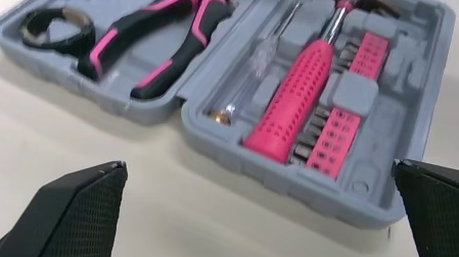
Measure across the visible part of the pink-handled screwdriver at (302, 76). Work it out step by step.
True size ≈ 2.1 cm
Edges: (290, 70), (322, 86)
Size in the image = √((322 - 290)² + (86 - 70)²) = 36 px
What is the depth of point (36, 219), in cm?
6.7
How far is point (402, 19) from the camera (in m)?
0.293
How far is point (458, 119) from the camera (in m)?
0.244
